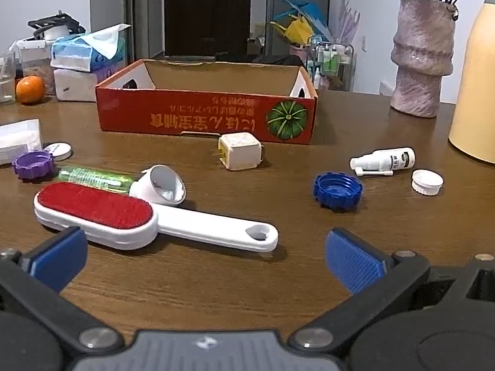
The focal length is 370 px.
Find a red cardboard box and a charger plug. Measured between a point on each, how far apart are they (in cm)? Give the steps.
Red cardboard box: pixel (207, 123), depth ≈ 53.2 cm
Charger plug: pixel (238, 150), depth ≈ 44.1 cm
Difference in the image plane ≈ 5.3 cm
Depth difference = 53.2 − 44.1 = 9.1 cm
Total distance = √(difference in the image plane² + depth difference²) = √(5.3² + 9.1²) = 10.5 cm
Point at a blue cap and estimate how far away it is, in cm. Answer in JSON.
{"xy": [337, 190], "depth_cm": 36.9}
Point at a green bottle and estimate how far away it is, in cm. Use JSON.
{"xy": [93, 177], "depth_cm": 37.1}
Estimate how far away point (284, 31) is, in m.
2.800
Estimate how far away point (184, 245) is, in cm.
32.0
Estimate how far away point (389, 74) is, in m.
1.511
